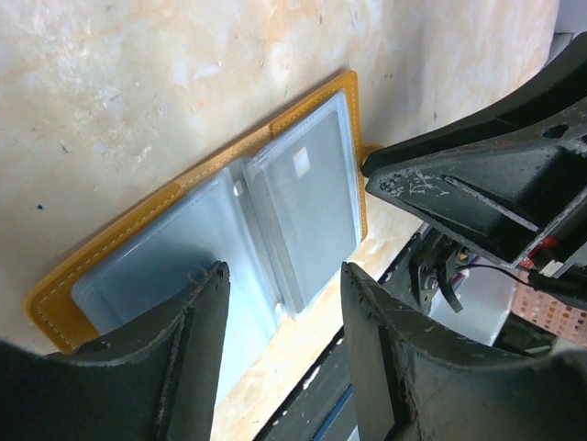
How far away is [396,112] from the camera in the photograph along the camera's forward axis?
9.19 inches

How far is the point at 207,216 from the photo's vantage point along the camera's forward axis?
144 millimetres

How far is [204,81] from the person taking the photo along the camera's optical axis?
0.13m

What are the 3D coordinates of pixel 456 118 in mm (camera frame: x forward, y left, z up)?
(305, -125, 78)

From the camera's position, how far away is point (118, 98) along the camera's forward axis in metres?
0.11

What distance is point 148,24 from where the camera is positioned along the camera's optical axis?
0.362 feet

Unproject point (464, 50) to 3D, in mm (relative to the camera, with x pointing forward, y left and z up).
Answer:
(278, -119, 118)

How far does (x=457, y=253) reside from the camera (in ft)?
1.20

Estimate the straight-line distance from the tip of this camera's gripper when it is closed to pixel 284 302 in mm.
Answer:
59

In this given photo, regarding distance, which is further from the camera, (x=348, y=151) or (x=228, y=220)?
(x=348, y=151)

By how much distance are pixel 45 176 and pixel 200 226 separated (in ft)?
0.17

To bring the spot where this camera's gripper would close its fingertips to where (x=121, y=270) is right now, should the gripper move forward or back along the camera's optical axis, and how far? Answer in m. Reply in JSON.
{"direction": "back", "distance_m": 0.027}

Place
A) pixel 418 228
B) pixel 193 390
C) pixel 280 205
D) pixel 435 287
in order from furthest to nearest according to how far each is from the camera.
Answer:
pixel 435 287 → pixel 418 228 → pixel 280 205 → pixel 193 390

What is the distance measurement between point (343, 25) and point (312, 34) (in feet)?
0.07

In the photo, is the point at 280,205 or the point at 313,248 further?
the point at 313,248

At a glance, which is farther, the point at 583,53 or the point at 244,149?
the point at 583,53

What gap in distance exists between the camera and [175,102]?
12.5 centimetres

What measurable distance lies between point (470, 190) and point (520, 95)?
56 millimetres

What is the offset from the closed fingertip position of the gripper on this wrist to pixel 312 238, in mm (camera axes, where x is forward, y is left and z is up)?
(45, -13, 11)

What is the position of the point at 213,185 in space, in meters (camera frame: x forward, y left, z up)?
(0.143, 0.029, 0.013)

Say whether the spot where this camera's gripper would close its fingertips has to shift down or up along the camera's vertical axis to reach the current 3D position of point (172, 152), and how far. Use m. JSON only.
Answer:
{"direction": "up", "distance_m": 0.041}

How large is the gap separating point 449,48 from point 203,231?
0.21m

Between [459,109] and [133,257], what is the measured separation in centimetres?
27.3

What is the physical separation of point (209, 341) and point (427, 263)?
26.1cm

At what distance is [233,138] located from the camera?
14.7cm

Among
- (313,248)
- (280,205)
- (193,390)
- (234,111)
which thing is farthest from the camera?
(313,248)

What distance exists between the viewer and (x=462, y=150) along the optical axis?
0.587ft
